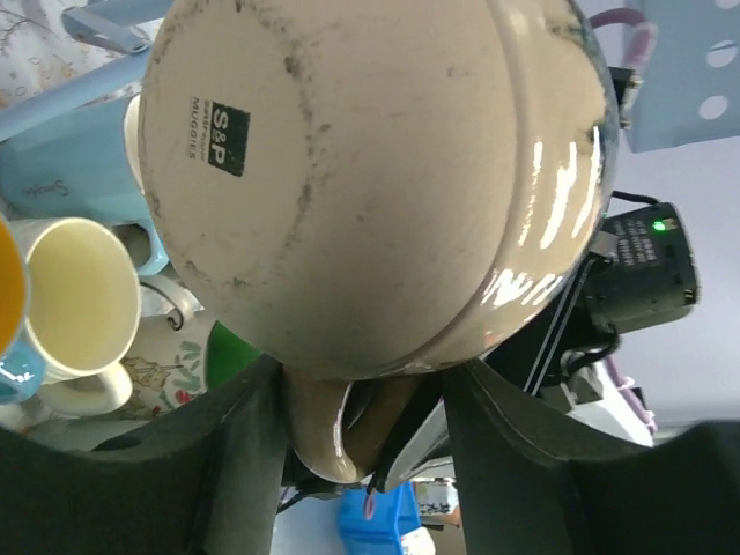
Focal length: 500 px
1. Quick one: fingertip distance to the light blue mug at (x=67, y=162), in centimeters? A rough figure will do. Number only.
26
